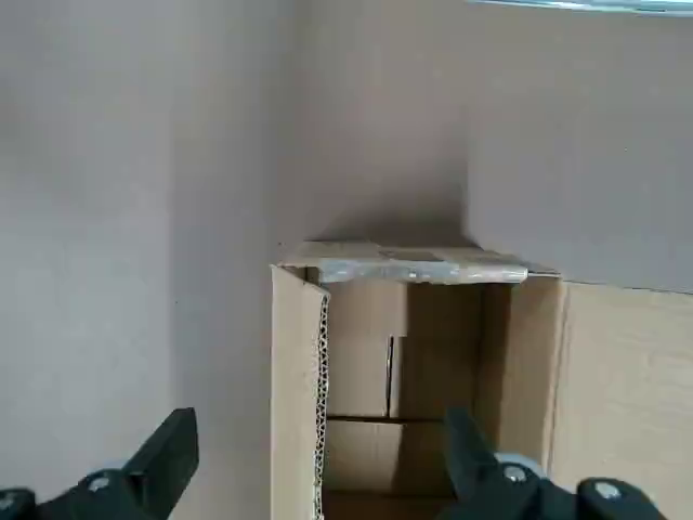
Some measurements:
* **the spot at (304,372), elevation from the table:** 0.284 m
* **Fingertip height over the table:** 0.379 m
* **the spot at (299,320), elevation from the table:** 0.280 m
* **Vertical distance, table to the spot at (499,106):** 0.000 m
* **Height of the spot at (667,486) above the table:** 0.232 m
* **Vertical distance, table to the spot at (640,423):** 0.227 m
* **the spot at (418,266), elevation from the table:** 0.193 m
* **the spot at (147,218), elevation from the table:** 0.000 m
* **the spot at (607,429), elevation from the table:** 0.218 m
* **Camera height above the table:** 0.527 m
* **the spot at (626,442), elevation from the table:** 0.223 m
